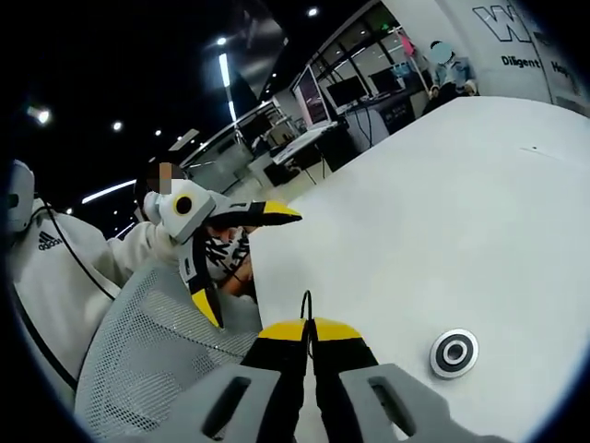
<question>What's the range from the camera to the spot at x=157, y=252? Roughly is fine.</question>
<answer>10 inches</answer>
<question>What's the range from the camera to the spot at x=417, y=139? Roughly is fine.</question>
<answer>17 inches</answer>
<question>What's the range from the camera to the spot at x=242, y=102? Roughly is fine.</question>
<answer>160 inches</answer>
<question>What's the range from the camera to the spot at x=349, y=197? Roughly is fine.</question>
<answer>16 inches</answer>
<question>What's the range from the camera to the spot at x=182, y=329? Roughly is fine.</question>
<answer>7 inches</answer>
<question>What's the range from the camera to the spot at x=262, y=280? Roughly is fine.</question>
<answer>13 inches</answer>
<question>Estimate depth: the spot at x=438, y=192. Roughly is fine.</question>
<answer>10 inches</answer>
